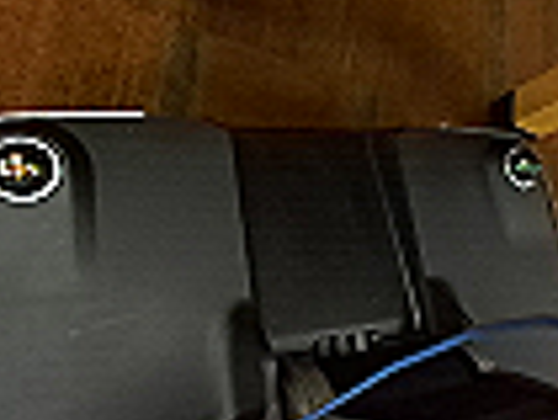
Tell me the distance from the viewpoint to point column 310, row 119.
82.1 centimeters.
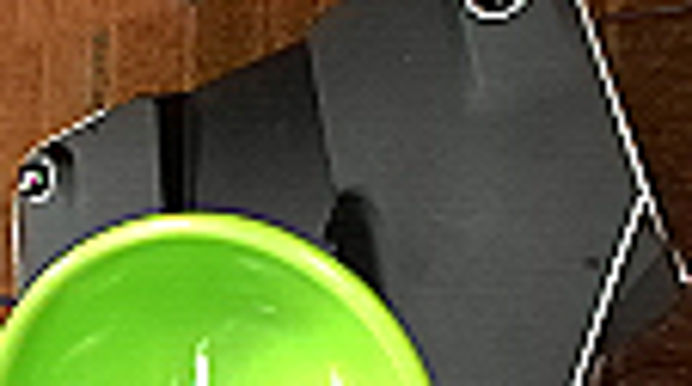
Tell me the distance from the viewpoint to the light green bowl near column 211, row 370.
16.8 centimeters.
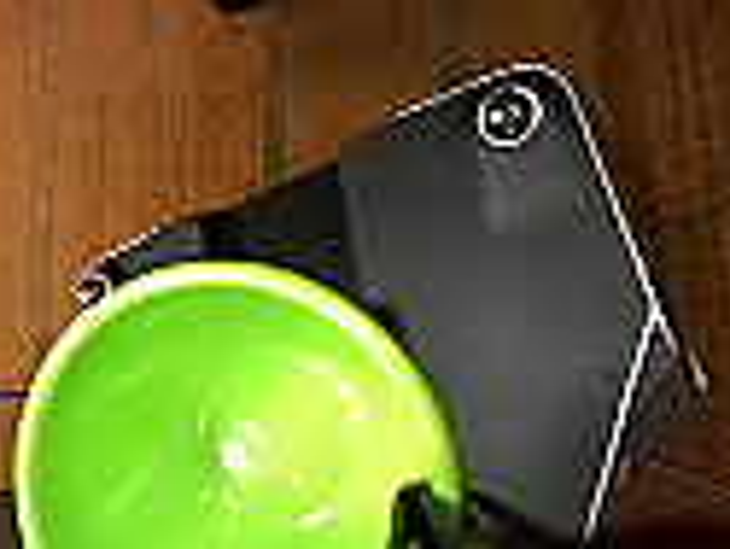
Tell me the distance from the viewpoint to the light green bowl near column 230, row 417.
15.8 centimeters.
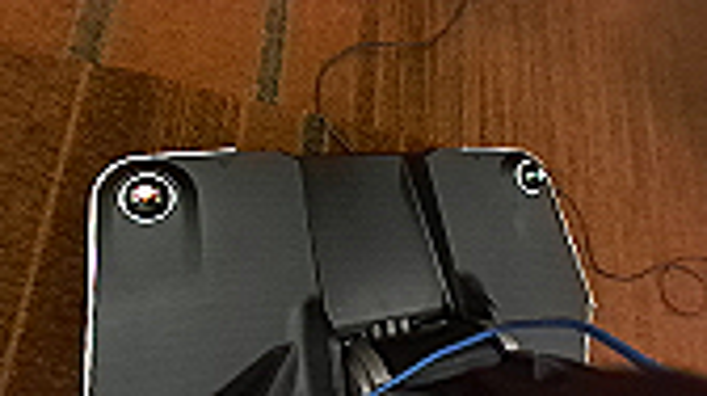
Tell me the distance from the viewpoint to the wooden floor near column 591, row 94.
106.1 centimeters.
